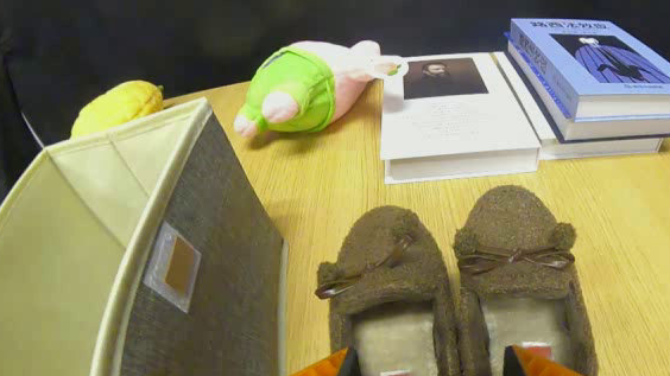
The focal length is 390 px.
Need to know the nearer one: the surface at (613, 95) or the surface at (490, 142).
The surface at (613, 95)
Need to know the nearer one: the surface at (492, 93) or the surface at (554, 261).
The surface at (554, 261)
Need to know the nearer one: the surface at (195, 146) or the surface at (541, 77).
The surface at (195, 146)
